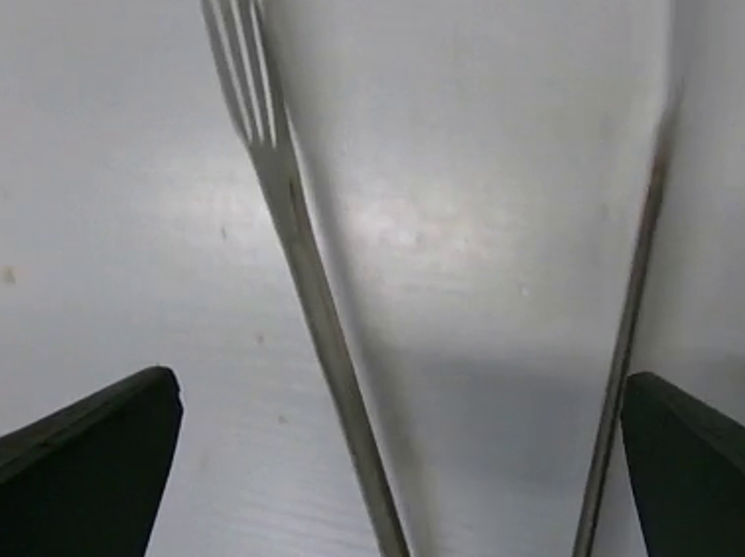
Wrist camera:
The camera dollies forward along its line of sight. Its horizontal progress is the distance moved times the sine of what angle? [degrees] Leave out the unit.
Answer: 14
